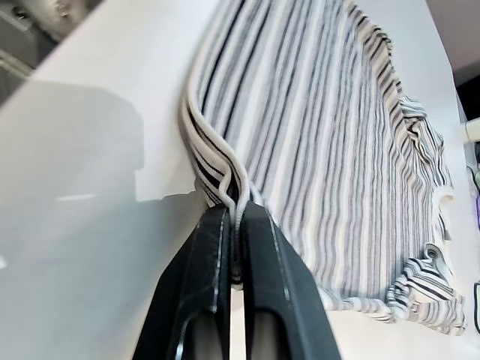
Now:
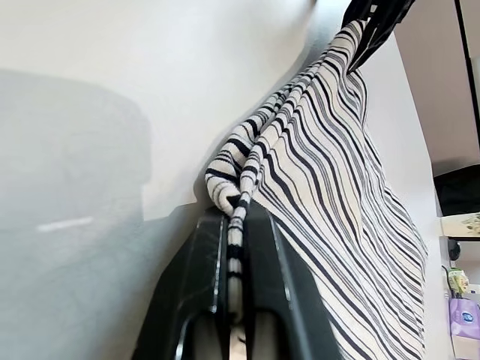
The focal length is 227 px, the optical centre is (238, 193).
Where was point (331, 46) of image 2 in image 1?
out of view
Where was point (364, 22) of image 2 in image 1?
out of view
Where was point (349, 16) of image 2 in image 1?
out of view
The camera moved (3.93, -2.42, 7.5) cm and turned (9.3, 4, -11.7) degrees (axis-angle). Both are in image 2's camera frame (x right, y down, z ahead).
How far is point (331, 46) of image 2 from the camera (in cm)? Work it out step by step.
Same point in image 1: out of view, so can't triangulate
Estimated depth: about 18.1 cm
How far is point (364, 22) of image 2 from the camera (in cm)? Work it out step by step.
Same point in image 1: out of view, so can't triangulate
Estimated depth: about 18.3 cm
